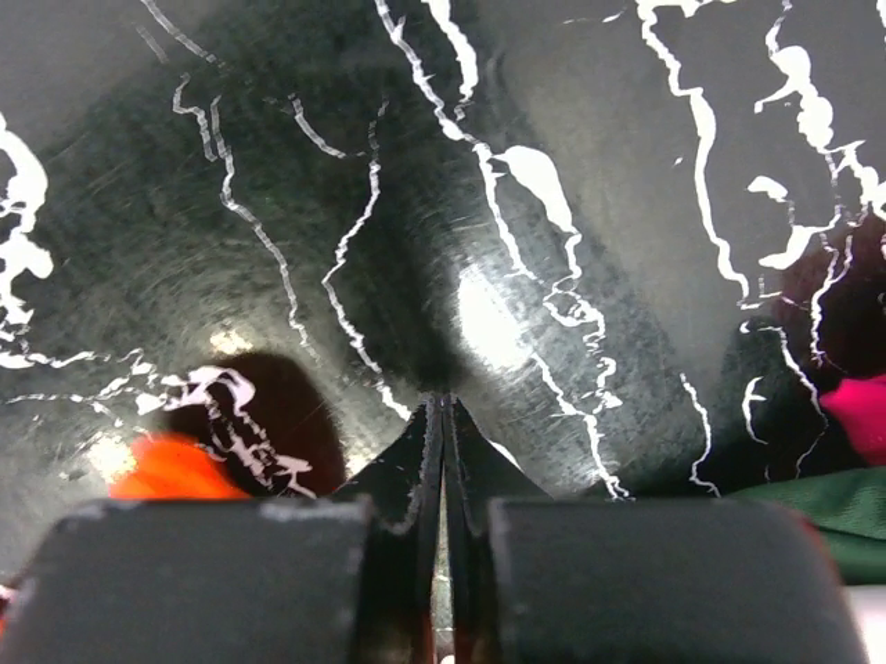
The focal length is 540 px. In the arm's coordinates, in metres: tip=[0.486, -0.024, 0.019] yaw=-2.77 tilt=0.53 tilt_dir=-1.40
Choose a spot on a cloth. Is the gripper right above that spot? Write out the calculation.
Cloth: at (845, 504)
Going straight down, the gripper lands at: (438, 394)
Error right in the image ≈ 0.113 m
Error up in the image ≈ -0.029 m
Image right, in the arm's axes = (cos(yaw), sin(yaw)) = (cos(-2.77), sin(-2.77)) = (-0.932, -0.363)
Image up, in the arm's axes = (-sin(yaw), cos(yaw)) = (0.363, -0.932)
Move = error right × image right + error up × image up = 0.113 × (-0.932, -0.363) + (-0.029) × (0.363, -0.932) = (-0.116, -0.014) m
Goal = tip + move = (0.486, -0.024) + (-0.116, -0.014) = (0.370, -0.038) m
Distance to move = √((-0.116)² + (-0.014)²) = 0.117 m
Lined up (within 0.02 m)? 0.117 ≥ 0.02, so no
